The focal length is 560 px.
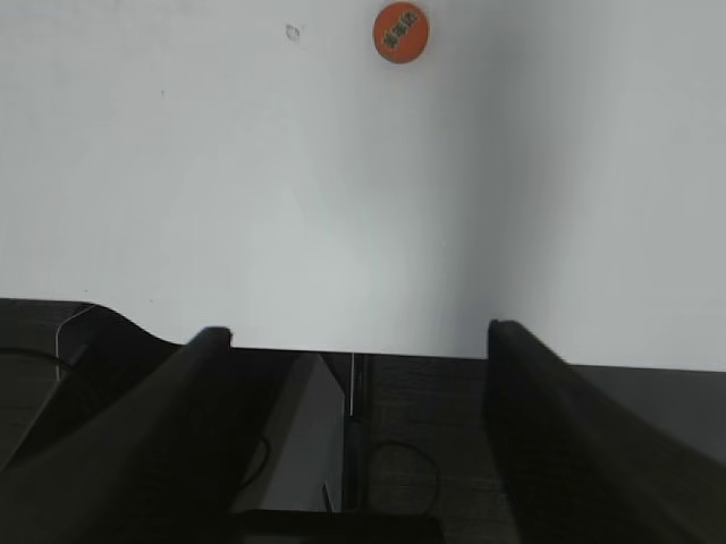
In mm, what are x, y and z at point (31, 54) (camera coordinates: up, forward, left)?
(111, 316, 188)

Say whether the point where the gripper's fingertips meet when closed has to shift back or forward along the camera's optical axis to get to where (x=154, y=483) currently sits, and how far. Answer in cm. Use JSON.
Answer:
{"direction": "back", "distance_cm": 4.2}

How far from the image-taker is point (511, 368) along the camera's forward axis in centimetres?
10.2

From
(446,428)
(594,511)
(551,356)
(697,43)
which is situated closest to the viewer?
(594,511)

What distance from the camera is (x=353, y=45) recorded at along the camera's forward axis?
0.307 meters

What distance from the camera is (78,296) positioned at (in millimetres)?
337

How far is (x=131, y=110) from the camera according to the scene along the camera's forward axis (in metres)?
0.318

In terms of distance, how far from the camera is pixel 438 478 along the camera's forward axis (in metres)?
1.143

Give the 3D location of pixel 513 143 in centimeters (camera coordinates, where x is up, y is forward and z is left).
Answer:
(6.0, 31.1, -8.2)

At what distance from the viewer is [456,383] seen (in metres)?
1.104

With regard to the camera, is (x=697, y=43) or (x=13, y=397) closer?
(x=697, y=43)

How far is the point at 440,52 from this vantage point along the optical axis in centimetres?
30.5

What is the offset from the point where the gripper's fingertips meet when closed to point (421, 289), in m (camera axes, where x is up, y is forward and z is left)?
(0.003, 0.207, -0.034)

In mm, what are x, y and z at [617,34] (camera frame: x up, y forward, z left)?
(115, 299, -134)

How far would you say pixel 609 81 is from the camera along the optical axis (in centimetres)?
30.3

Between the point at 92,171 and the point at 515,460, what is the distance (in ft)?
0.991

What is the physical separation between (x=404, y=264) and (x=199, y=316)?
0.128 m

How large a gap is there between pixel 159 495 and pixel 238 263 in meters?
0.256

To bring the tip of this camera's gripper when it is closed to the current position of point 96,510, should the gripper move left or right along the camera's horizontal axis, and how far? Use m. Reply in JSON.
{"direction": "left", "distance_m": 0.028}

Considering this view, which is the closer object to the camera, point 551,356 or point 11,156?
point 551,356

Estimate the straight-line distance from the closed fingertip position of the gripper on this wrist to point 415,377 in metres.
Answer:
1.013

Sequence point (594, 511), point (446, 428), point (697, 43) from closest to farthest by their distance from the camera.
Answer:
point (594, 511), point (697, 43), point (446, 428)

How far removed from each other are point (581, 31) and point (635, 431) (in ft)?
0.899

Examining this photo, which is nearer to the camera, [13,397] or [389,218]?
[389,218]

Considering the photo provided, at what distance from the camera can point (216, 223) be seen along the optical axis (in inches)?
12.87

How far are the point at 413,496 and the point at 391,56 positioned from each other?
3.458 feet

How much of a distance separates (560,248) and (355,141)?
13.3 centimetres
